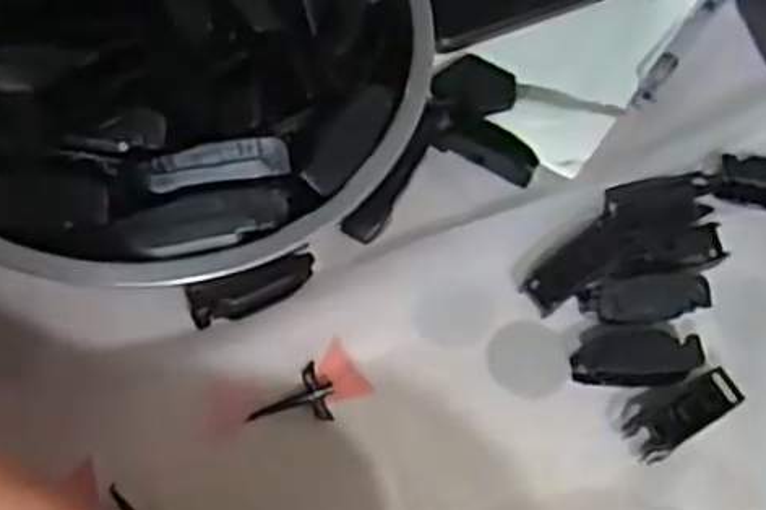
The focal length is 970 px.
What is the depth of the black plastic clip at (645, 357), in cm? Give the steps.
Endpoints: (569, 358), (704, 358)
Real size ≈ 5.2 cm
Apparent size = 704 - 569 = 135 px
Depth = focal length · real size / apparent size = 970 · 5.2 / 135 = 37.4 cm
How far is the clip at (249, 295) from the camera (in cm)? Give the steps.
Endpoints: (189, 310), (313, 271)
Real size ≈ 4.7 cm
Apparent size = √((313 - 189)² + (310 - 271)²) = 130 px
Depth = focal length · real size / apparent size = 970 · 4.7 / 130 = 35.1 cm
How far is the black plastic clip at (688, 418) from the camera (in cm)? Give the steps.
Endpoints: (624, 437), (722, 367)
Real size ≈ 4.5 cm
Apparent size = √((722 - 624)² + (437 - 367)²) = 120 px
Depth = focal length · real size / apparent size = 970 · 4.5 / 120 = 36.4 cm
